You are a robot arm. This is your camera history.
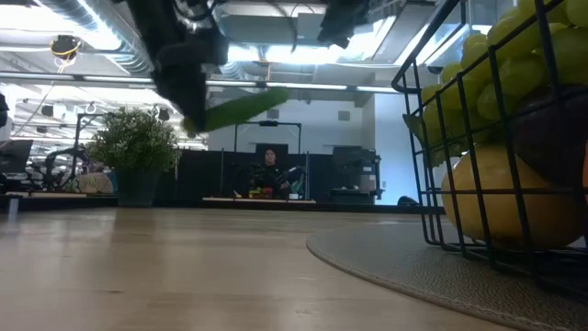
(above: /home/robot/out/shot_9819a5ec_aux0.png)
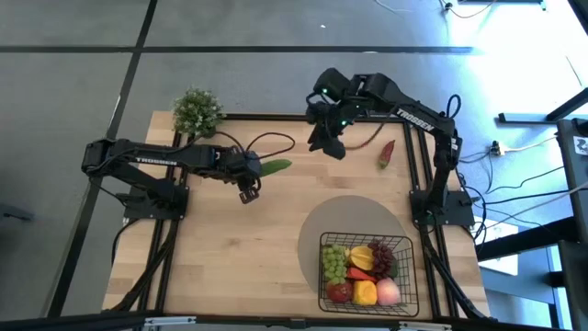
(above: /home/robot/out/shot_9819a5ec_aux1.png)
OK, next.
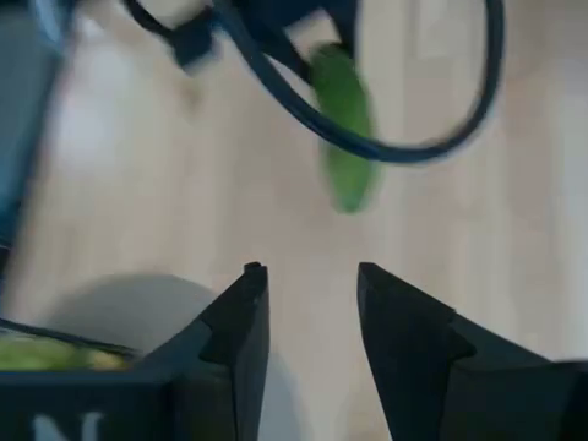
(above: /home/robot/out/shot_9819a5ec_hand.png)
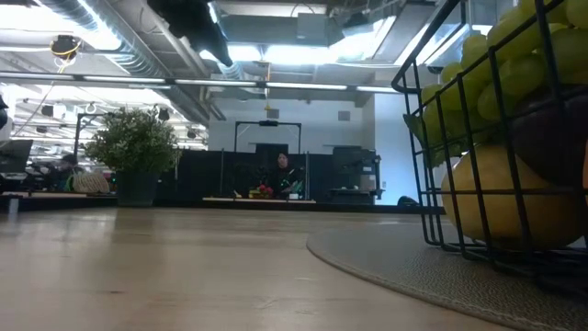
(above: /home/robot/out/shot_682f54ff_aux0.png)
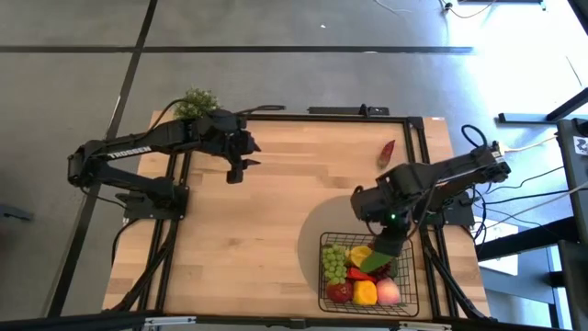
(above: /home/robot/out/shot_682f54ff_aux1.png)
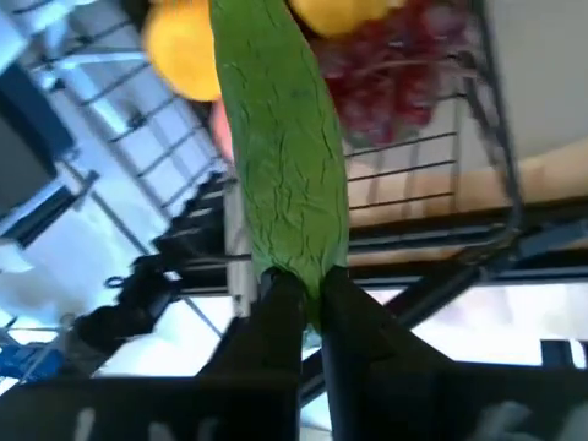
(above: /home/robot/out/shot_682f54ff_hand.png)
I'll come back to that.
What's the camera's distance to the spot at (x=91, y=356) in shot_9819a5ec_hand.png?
38.3 centimetres.

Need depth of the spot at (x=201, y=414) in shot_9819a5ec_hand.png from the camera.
4.8 centimetres.

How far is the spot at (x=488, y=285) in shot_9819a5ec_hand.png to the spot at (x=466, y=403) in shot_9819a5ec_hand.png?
34.6 centimetres.

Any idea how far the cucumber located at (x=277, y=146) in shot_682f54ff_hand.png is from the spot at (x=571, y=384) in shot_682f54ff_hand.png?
8.4 centimetres.

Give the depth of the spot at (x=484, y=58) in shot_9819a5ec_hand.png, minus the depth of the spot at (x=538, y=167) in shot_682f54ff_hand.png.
13.8 centimetres.

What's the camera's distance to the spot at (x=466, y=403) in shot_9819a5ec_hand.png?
6.0 centimetres.

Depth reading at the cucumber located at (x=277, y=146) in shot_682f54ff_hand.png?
10.6 centimetres.

